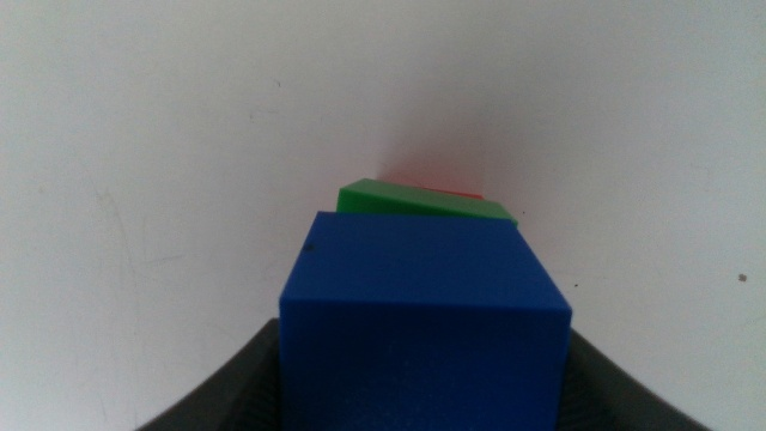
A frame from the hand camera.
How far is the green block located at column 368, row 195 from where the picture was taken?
0.168 meters.
